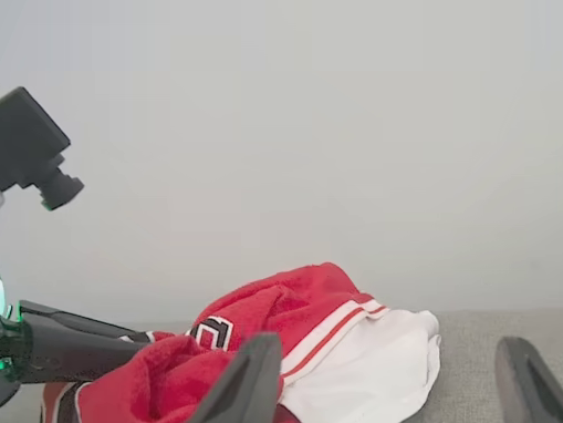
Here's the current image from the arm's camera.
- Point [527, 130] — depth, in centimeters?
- About 54.0 cm
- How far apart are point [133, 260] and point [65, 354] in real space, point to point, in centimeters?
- About 43.6 cm
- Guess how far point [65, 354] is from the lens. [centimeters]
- About 28.6 cm
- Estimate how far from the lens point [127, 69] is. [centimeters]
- About 63.8 cm
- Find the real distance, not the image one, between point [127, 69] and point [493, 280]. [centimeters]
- About 47.1 cm
